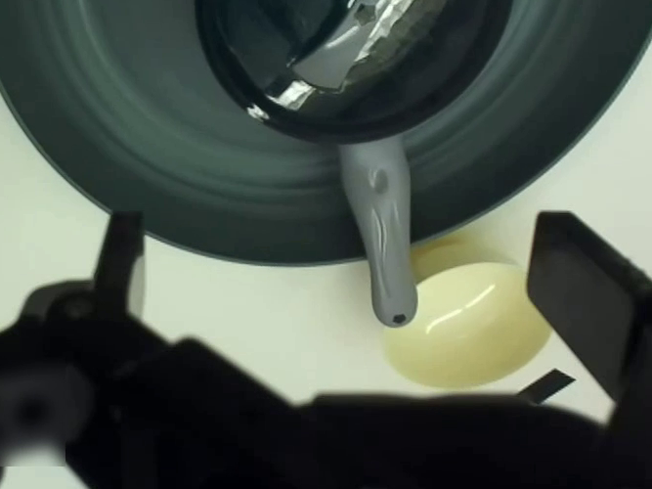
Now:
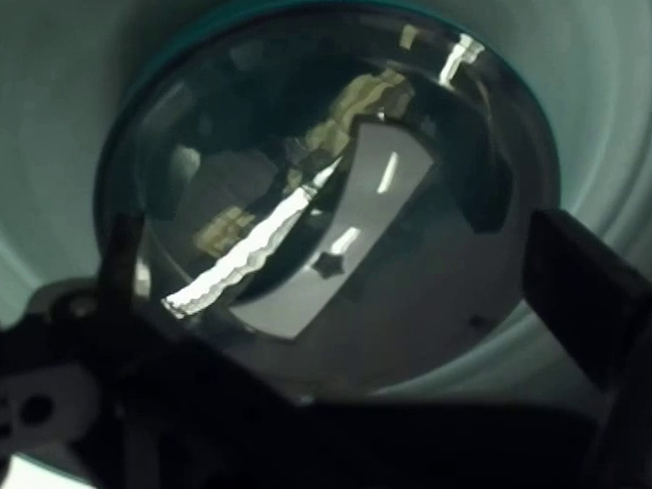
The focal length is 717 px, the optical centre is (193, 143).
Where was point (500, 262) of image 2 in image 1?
[487, 8]
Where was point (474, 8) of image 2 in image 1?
out of view
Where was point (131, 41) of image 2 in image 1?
out of view
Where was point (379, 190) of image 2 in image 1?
out of view
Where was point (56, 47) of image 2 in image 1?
out of view
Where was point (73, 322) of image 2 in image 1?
on the gripper
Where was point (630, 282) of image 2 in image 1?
on the gripper
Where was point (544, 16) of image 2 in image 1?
out of view
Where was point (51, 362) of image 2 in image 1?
on the gripper
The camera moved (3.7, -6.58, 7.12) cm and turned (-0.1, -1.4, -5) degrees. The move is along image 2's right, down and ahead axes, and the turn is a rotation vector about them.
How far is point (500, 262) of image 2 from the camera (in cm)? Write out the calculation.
Same point in image 1: (487, 8)
Lens distortion: small
With the camera's turn undone = (487, 8) rotated by (0.1, 1.4, 5) degrees = (519, 32)
Disparity in y = 32 − 262 = -230 px
Pixels from centre = 32 − 143 = -111 px
Depth = (focal length × move down − pixels from centre × move ahead) / disparity = (717 × (-6.58) − (-111) × 7.12) / (-230) = (-4717.86 − (-790.32)) / (-230) = -3927.54 / (-230) = 17.1 cm
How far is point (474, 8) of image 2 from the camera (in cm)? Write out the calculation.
Same point in image 1: out of view, so can't triangulate
Estimated depth ≈ 18.2 cm
